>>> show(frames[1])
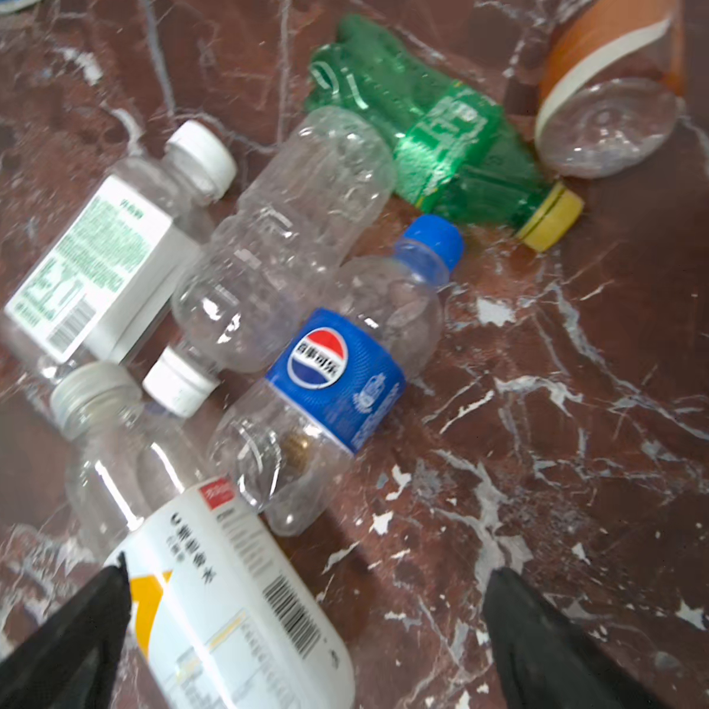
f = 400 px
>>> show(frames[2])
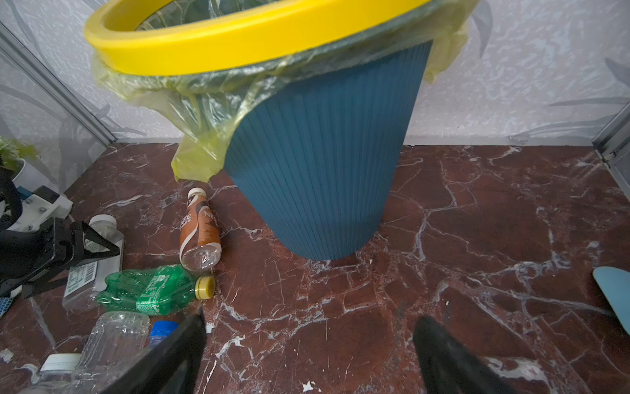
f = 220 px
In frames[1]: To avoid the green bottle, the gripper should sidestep left.
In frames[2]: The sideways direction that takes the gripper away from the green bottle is right.
